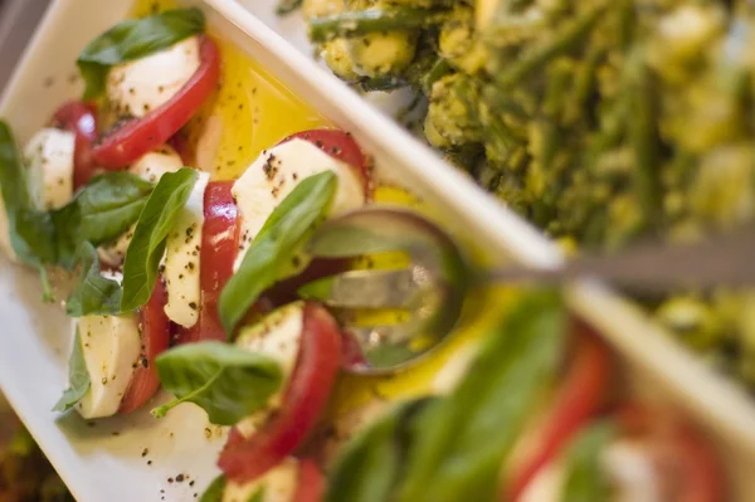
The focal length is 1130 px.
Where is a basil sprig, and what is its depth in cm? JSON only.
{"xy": [277, 245], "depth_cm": 32.1}
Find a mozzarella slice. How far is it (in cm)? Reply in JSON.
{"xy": [185, 258], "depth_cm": 36.4}
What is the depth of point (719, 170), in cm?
25.4
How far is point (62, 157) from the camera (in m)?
0.425
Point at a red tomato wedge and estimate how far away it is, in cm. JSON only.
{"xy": [293, 404], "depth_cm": 30.8}
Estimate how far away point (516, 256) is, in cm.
27.4
